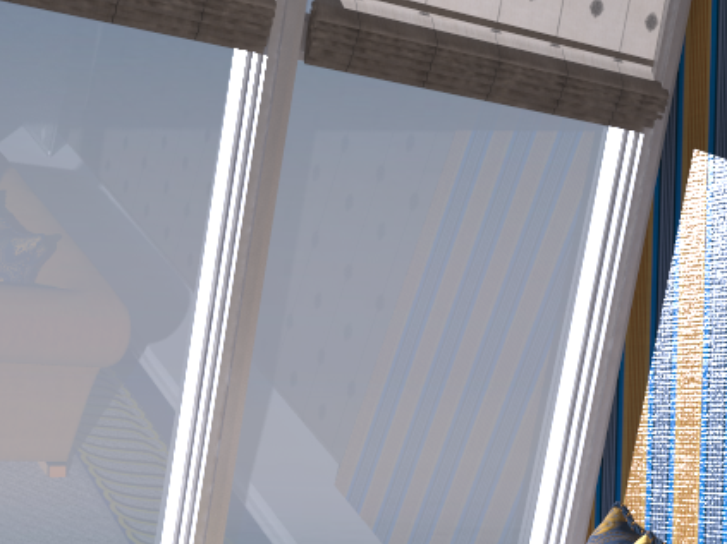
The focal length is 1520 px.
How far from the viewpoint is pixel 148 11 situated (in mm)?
4154

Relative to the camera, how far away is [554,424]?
13.8 m

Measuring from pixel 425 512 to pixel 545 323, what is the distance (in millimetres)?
4457

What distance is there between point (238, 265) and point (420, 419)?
25152mm

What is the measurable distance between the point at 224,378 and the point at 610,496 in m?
1.53

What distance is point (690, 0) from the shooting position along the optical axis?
16.7 ft

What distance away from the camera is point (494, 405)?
29.8m

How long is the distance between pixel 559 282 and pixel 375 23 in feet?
85.7

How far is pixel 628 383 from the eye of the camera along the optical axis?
5.18 meters

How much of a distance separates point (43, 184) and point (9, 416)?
4032 millimetres

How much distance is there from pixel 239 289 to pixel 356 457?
81.3 ft

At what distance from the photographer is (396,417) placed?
29.2 m

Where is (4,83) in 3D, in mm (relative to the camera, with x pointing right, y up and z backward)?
(-6088, 3179, -27145)

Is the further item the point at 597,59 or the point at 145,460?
the point at 145,460

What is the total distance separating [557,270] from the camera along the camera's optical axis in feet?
99.4

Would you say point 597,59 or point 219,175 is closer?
point 597,59

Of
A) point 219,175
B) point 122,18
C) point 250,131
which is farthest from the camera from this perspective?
point 219,175

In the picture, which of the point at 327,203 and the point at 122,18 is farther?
the point at 327,203

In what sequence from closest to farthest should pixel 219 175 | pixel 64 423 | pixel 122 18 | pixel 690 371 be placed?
pixel 122 18
pixel 690 371
pixel 219 175
pixel 64 423

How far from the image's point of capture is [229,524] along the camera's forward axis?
27.9 meters

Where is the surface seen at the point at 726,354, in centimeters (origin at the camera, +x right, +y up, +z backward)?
(116, -26, -480)

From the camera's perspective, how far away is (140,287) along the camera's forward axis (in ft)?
90.3

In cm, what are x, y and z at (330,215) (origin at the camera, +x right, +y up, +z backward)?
(-60, 105, -2913)
